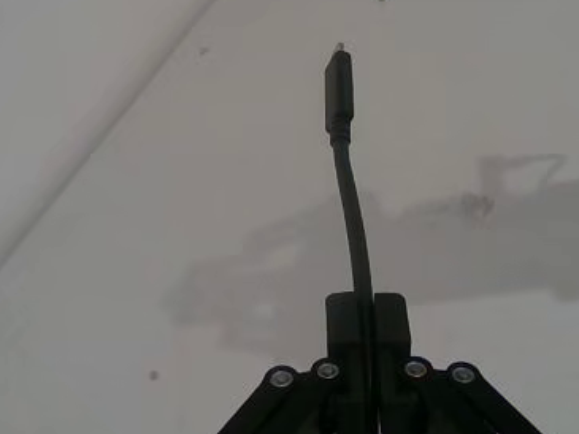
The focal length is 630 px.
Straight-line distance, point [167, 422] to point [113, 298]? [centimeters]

Close to 9.2cm.

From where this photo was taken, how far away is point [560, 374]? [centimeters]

About 24.0cm from the camera.

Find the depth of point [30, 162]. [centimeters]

44.3cm.

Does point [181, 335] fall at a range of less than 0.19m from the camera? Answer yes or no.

no

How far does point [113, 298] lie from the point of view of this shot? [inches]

Looks like 13.8in.

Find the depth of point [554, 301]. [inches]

About 10.3in from the camera.

